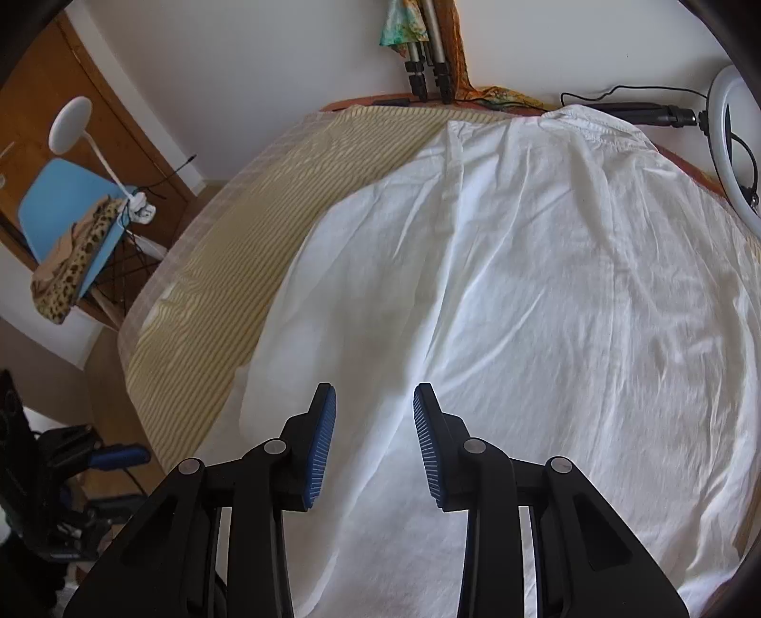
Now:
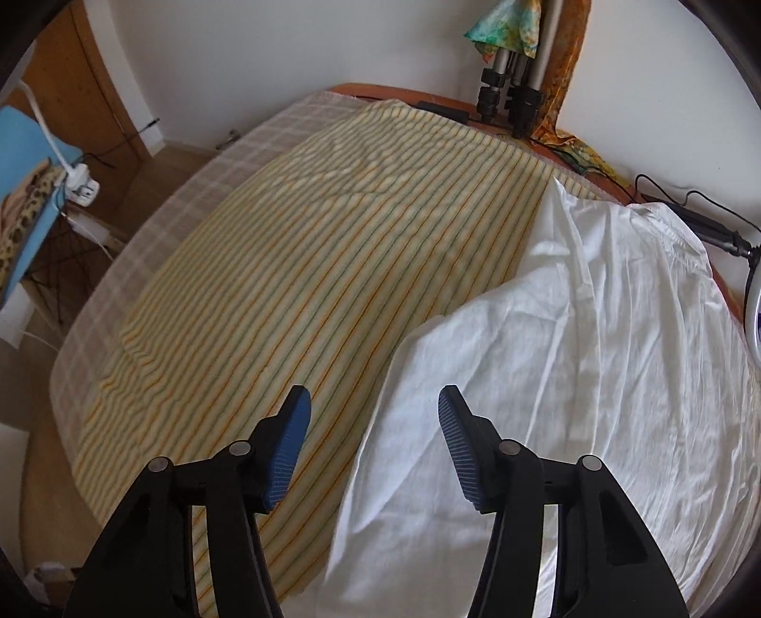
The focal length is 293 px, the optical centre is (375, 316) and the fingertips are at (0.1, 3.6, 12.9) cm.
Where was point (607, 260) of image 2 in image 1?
[502, 151]
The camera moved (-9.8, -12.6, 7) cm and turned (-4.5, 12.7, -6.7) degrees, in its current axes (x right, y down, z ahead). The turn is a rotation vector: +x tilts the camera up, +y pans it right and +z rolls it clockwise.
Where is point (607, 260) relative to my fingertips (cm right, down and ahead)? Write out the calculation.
Same point in image 1: (502, 151)
Lens distortion: too large to triangulate
Depth by eye: about 17.9 cm
Right of the camera: about 18.9 cm
Down from the camera: about -4.6 cm
From the fingertips = (right, down, depth) - fingertips = (18.9, -4.6, 17.9) - (0.1, 3.6, 12.9) = (18.8, -8.2, 5.0) cm
Between the fingers? no
